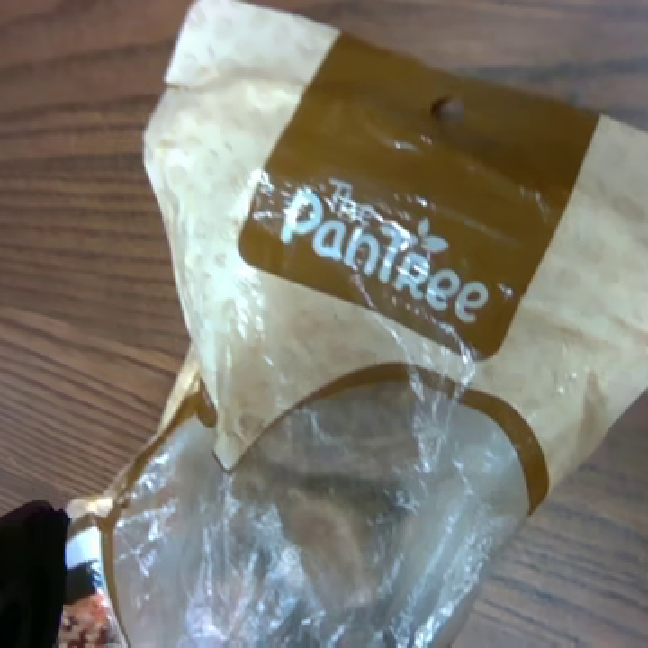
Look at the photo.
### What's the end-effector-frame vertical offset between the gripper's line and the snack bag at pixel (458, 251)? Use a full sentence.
Viewed through the wrist-mounted camera, the snack bag is displaced vertically from the gripper's boresight by 29 mm up.

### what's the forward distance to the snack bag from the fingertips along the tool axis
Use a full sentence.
For the fingertips to be even with the snack bag, the arm must advance 60 mm.

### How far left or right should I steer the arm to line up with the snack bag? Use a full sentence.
For the fingers to line up with the snack bag, the hand should shift 19 mm to the right.

